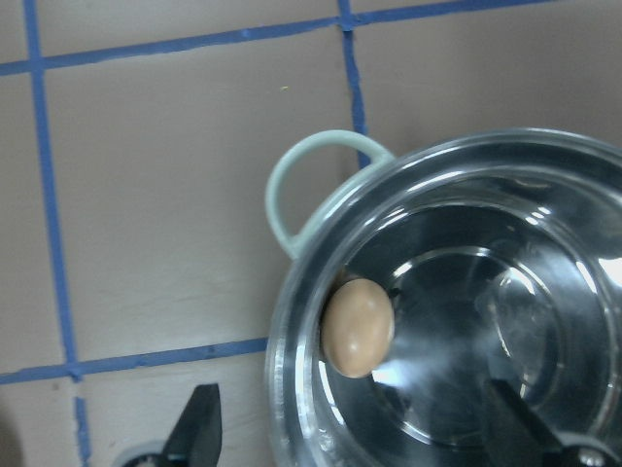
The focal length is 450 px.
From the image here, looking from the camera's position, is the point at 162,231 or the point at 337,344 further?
the point at 162,231

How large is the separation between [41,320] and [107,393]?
88 mm

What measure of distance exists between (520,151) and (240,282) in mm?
248

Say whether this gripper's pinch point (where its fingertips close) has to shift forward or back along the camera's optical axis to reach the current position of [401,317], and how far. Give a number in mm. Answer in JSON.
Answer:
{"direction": "forward", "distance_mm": 177}

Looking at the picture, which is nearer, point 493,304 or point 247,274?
point 493,304

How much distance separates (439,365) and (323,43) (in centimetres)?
28.3

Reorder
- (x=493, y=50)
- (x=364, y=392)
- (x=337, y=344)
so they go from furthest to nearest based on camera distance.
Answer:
(x=493, y=50)
(x=364, y=392)
(x=337, y=344)

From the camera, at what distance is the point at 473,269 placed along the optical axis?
0.336 meters

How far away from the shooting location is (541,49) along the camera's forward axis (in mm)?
383

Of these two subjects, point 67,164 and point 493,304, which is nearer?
point 493,304

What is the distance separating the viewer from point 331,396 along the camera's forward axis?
32.0cm

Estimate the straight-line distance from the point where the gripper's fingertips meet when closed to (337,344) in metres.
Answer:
0.124

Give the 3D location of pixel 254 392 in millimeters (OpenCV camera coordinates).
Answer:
(-52, 137, 384)

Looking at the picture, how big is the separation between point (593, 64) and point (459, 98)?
0.387ft

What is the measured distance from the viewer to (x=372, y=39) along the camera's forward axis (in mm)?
390

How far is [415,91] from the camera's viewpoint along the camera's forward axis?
391 millimetres

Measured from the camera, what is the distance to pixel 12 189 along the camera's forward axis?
397mm

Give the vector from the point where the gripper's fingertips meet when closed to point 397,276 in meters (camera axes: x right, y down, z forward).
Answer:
(0.050, -0.026, 0.175)

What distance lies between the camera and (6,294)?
1.307 feet

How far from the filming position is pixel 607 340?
315 mm

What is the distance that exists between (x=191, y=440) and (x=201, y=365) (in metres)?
0.282

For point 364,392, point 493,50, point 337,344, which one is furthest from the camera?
point 493,50

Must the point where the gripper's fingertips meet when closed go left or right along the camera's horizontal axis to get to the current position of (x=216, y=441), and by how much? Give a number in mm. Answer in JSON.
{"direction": "left", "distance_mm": 43}

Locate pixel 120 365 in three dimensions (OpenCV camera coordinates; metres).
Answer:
(-0.165, 0.113, 0.382)

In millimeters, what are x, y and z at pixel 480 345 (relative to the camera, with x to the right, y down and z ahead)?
(124, 85, 337)

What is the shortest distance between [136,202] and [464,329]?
0.965 feet

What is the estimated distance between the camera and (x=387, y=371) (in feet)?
1.108
